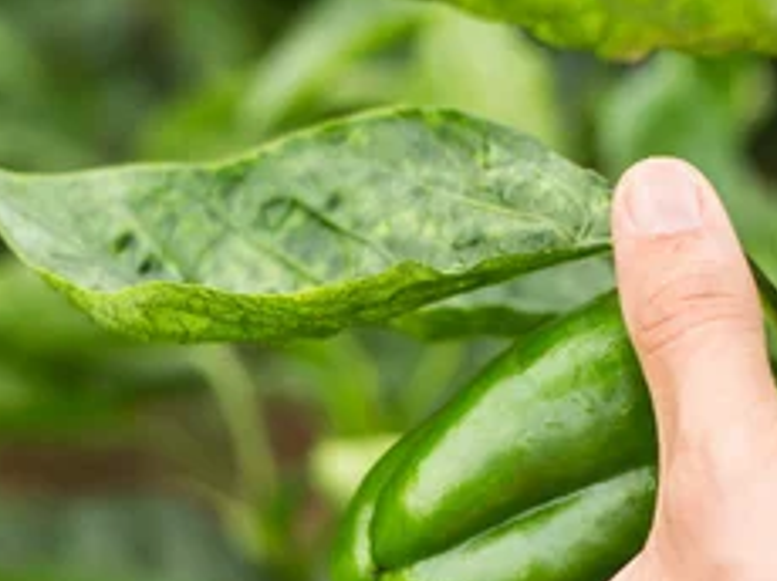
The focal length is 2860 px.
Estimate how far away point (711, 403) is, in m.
0.45
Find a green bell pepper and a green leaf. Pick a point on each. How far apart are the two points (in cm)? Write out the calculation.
Green bell pepper: pixel (535, 484), depth ≈ 49.2 cm
Green leaf: pixel (298, 228), depth ≈ 49.2 cm
Difference across the image ≈ 6.0 cm
Depth difference = 49.2 − 49.2 = 0.0 cm
Distance = √(difference across the image² + depth difference²) = √(6.0² + 0.0²) = 6.0 cm
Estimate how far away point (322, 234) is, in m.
0.49
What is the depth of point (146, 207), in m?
0.50
